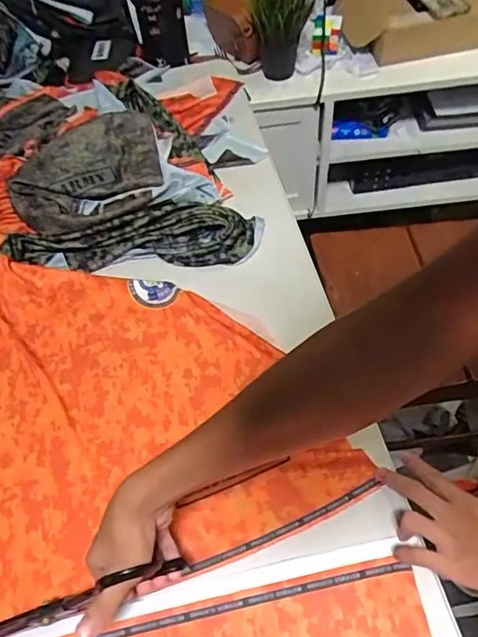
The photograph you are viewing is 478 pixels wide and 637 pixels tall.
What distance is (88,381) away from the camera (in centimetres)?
64.7

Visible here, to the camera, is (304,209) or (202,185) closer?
(202,185)

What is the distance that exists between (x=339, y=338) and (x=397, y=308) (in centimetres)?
4.2

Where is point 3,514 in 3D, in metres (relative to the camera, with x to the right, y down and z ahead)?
(-0.249, 0.208, 0.548)

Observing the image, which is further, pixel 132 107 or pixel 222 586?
pixel 132 107

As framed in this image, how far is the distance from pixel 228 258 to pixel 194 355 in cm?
15.4

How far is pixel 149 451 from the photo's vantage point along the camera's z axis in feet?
1.909

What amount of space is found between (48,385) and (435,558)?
46.0cm

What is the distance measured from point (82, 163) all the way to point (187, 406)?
1.313 ft

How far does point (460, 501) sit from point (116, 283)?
49.1 centimetres

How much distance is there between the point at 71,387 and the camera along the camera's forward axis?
0.640m

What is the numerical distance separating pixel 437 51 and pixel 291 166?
0.371 meters

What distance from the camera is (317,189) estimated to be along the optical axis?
4.427 ft

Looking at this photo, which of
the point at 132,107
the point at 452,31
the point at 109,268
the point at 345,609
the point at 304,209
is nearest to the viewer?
the point at 345,609

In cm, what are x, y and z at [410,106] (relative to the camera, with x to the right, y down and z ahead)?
(38.0, -46.9, 122.4)

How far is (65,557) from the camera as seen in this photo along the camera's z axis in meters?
0.522

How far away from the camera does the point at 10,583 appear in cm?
51.0

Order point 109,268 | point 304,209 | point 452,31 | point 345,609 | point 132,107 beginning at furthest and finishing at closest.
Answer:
point 304,209, point 452,31, point 132,107, point 109,268, point 345,609

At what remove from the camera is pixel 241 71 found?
1164 mm

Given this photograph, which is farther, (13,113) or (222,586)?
(13,113)

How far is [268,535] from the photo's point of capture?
1.685 ft

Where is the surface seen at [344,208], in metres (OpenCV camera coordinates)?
(0.269, -0.281, 1.394)

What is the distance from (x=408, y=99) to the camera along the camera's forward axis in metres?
1.199
